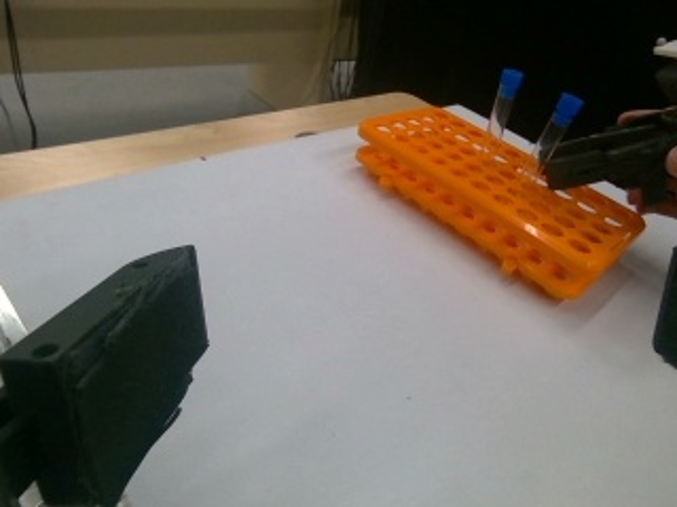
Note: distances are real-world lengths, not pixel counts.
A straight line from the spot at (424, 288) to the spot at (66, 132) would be 1.786 m long.
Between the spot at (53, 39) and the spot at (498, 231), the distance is 1.413 m.
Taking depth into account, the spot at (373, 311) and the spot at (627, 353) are 0.184 m apart.
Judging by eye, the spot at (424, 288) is 0.331 m from the camera.
